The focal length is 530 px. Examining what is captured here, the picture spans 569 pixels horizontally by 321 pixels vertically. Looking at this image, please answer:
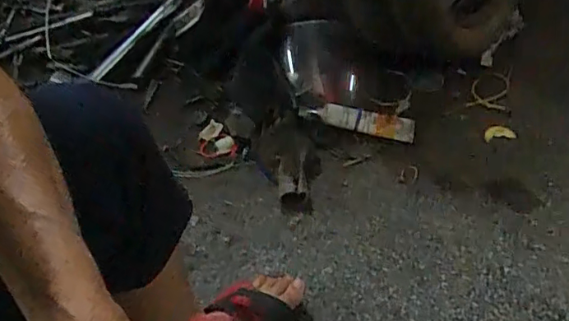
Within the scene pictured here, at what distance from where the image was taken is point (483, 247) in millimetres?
776

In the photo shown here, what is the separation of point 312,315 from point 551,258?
347 mm

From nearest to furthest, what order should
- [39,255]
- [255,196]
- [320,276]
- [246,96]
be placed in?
[39,255] → [320,276] → [255,196] → [246,96]

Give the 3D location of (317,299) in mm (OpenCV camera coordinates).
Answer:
(47, 194, 745)

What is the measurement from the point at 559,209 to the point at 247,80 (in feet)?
1.97

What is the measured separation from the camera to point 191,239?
85.2 cm

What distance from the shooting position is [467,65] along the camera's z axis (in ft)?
3.53

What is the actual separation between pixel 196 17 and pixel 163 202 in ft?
1.43

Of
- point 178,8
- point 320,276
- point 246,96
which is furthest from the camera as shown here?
point 178,8

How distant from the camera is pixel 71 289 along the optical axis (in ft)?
0.77

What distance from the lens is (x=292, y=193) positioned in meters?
0.86

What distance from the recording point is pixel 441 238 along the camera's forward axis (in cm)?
79.5

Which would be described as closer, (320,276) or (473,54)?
(320,276)

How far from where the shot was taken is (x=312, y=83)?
3.492 ft

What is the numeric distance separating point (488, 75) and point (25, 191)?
3.150 ft

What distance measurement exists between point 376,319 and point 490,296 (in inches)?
6.31

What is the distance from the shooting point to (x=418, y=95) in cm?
100.8

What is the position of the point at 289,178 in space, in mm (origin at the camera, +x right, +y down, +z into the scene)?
(8, 30, 896)

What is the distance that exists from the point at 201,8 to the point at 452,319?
85.8 centimetres

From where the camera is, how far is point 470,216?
0.82m

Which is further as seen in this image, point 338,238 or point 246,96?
point 246,96

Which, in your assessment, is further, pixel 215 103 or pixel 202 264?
pixel 215 103

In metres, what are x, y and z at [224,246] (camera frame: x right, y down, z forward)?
(-0.093, 0.134, 0.832)
